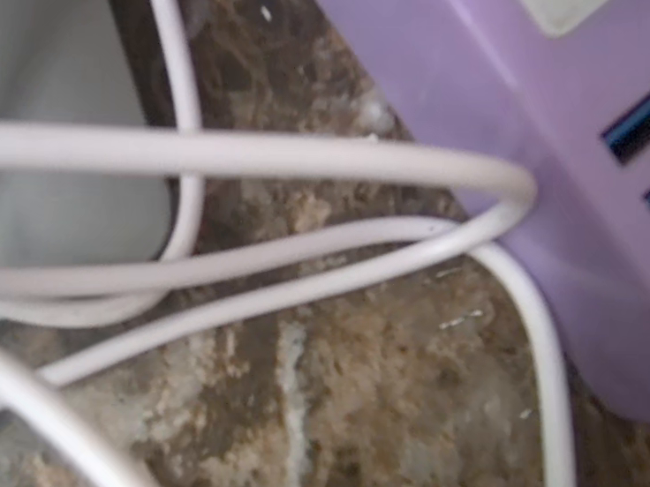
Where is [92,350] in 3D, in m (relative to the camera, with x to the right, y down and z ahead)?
(-0.040, 0.017, 0.096)

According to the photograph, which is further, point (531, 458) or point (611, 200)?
point (531, 458)

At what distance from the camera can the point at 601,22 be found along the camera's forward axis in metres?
0.088

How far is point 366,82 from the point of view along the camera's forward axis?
0.114 metres

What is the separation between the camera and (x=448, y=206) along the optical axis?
11.3 centimetres

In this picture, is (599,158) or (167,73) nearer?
(599,158)

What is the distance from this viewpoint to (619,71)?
0.289 feet

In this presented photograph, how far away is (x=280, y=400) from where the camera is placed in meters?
0.104

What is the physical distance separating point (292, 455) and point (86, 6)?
0.077 meters

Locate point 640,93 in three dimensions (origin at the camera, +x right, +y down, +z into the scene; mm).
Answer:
(40, -18, 88)

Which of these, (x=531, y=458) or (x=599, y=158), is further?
(x=531, y=458)

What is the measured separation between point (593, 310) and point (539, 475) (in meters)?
0.032

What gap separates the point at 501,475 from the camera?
0.360ft

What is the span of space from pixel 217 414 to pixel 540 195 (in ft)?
0.200

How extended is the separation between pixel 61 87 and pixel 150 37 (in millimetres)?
22

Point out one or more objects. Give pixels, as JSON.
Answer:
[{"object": "white cable", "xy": [110, 152]}]

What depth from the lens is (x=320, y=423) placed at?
0.105m

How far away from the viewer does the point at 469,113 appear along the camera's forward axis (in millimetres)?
94
